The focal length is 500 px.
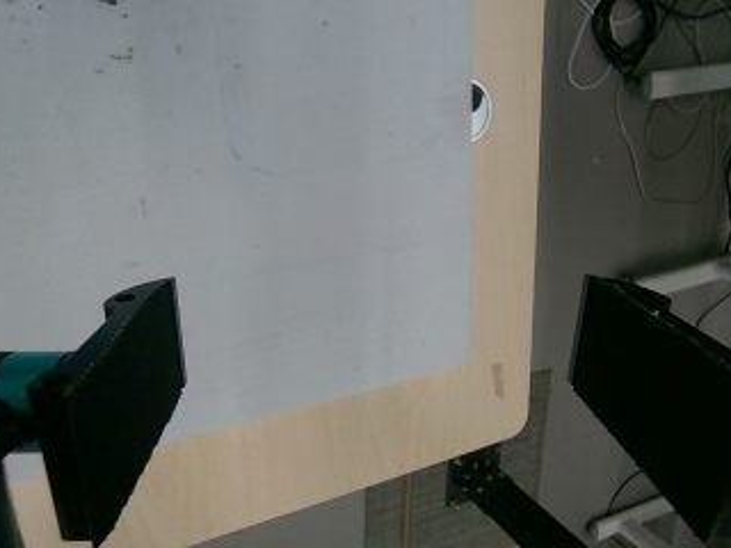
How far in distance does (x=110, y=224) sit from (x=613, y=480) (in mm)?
1869

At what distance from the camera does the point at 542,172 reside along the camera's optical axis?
1.289 metres

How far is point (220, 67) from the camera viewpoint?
32.4 cm

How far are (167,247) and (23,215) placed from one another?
0.293ft

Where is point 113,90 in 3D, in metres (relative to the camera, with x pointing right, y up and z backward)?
(-0.159, 0.116, -0.300)

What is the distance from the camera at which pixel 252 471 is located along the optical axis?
1.370 feet

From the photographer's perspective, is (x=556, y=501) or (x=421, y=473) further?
(x=556, y=501)

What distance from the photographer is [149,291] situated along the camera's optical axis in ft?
0.293

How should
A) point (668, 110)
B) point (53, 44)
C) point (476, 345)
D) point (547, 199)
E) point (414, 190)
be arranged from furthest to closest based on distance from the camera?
point (668, 110), point (547, 199), point (476, 345), point (414, 190), point (53, 44)

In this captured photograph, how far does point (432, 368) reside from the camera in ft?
1.517

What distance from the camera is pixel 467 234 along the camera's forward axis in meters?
0.442

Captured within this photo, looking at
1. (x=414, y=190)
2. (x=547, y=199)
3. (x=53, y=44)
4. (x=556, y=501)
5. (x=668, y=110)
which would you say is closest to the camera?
(x=53, y=44)

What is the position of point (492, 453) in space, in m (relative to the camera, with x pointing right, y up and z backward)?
(0.343, -0.491, -1.388)

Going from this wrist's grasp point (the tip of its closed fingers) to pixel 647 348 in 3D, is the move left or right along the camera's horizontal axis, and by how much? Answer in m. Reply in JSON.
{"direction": "right", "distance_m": 0.047}

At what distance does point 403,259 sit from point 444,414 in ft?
0.585

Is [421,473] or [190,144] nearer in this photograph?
[190,144]

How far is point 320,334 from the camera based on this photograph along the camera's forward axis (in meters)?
0.404

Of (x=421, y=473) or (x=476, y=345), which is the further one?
(x=421, y=473)

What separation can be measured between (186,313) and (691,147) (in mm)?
1606

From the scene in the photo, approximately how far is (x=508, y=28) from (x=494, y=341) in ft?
0.936

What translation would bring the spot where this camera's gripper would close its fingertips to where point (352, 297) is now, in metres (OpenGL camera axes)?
(-0.010, -0.013, -0.295)

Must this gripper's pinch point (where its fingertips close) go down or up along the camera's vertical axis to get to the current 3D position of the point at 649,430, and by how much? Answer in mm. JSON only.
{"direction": "down", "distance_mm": 19}

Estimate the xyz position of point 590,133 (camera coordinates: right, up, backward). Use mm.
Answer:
(575, 362, -1325)

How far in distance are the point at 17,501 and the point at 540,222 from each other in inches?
49.13

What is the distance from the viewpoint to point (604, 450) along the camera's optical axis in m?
1.666

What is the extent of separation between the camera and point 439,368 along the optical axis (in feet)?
1.529

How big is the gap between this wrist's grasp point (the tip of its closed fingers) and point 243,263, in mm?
265
